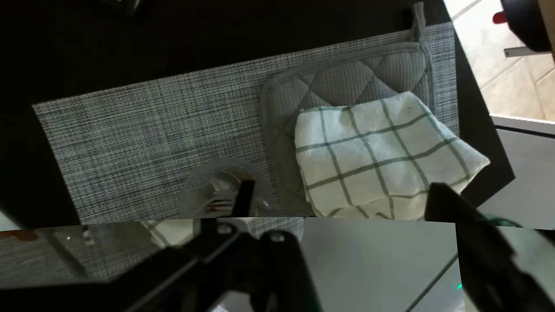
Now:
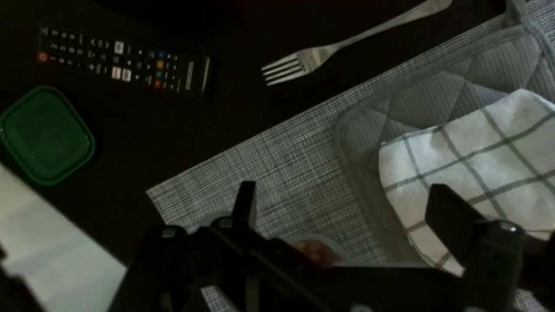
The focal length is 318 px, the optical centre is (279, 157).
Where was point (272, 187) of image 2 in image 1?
[188, 131]
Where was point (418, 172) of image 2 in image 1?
[326, 140]
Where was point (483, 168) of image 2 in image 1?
[374, 145]
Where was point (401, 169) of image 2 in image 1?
[314, 134]
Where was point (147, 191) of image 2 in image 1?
[34, 106]
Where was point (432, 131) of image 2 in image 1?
[342, 109]
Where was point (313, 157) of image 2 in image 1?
[236, 109]
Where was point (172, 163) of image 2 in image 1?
[76, 80]
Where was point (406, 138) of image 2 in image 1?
[321, 110]
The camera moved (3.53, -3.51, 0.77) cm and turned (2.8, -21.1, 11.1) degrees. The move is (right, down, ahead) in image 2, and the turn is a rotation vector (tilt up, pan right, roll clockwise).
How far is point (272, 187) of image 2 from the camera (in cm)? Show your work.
Same point in image 1: (188, 131)
Lens distortion: small
Without the rotation = (188, 131) rotated by (-2.8, 21.1, -11.1) degrees = (305, 153)
Parallax in y = 153 - 187 = -34 px
Pixels from centre = 153 - 157 = -4 px
Depth = (focal length * move down - pixels from centre * move ahead) / parallax = (318 * (-3.51) - (-4) * 0.77) / (-34) = (-1116.18 - (-3.08)) / (-34) = -1113.1 / (-34) = 32.7 cm
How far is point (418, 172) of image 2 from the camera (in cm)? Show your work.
Same point in image 1: (326, 140)
Lens distortion: small
Without the rotation = (326, 140) rotated by (-2.8, 21.1, -11.1) degrees = (454, 132)
Parallax in y = 132 - 172 = -40 px
Pixels from centre = 132 - 157 = -25 px
Depth = (focal length * move down - pixels from centre * move ahead) / parallax = (318 * (-3.51) - (-25) * 0.77) / (-40) = (-1116.18 - (-19.25)) / (-40) = -1096.93 / (-40) = 27.4 cm
